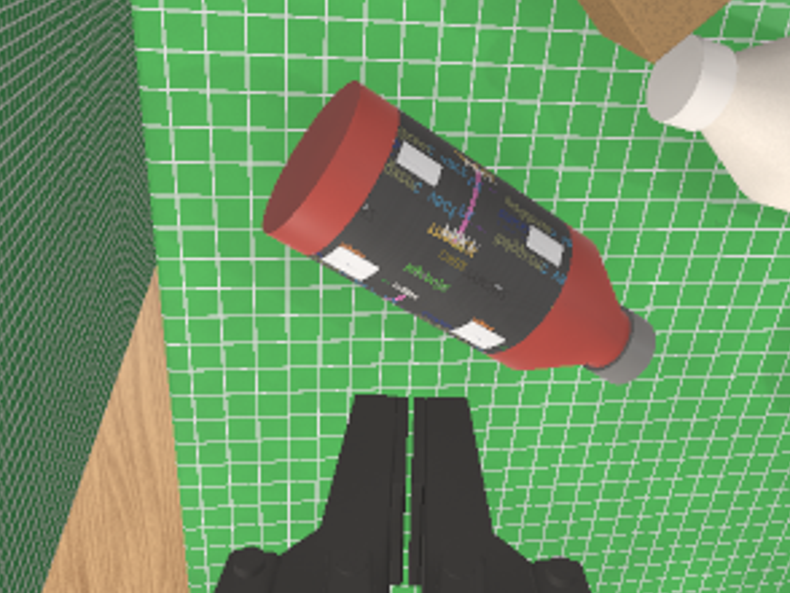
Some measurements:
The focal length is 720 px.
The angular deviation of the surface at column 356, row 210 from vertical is 86°.
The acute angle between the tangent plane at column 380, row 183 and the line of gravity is 65°.
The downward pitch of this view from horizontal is 57°.
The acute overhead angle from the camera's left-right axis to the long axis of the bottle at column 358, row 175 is 36°.
